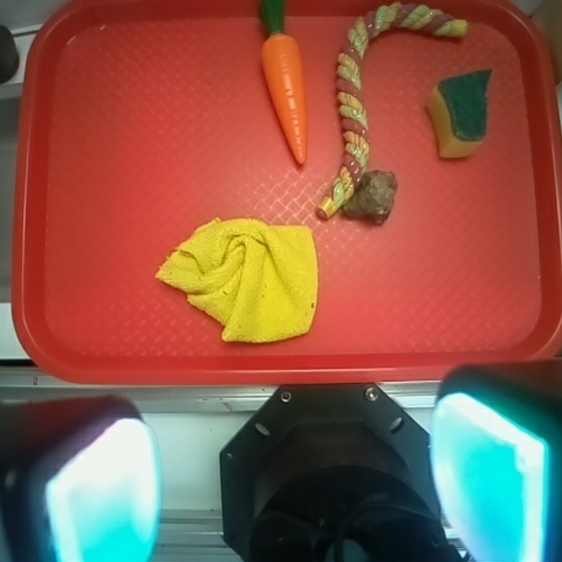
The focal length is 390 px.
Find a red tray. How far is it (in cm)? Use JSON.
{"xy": [118, 353], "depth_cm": 27.8}
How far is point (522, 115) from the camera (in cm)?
29.6
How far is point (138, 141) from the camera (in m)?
0.287
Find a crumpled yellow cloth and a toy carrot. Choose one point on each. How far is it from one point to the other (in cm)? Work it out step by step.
Crumpled yellow cloth: pixel (248, 280), depth ≈ 26.2 cm
Toy carrot: pixel (283, 88), depth ≈ 27.3 cm
Offset across the image ≈ 14.0 cm
Depth offset = 27.3 - 26.2 = 1.1 cm
Distance = sqrt(offset across the image^2 + depth offset^2) = sqrt(14.0^2 + 1.1^2) = 14.0 cm
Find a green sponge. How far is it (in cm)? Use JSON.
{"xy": [463, 111], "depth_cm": 26.3}
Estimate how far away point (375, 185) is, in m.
0.259
